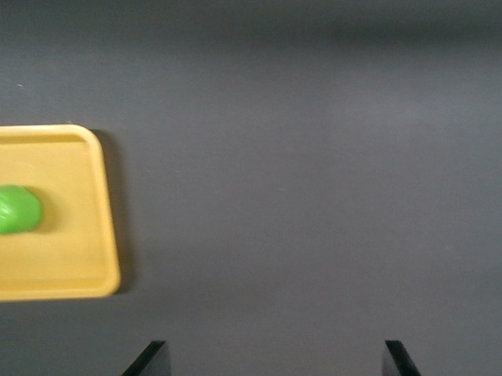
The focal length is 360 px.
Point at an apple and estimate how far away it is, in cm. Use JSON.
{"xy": [13, 209], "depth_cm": 49.6}
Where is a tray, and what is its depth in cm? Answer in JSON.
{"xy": [89, 270], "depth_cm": 58.2}
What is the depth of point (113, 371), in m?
0.624
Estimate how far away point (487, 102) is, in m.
0.548
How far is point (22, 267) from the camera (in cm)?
57.7
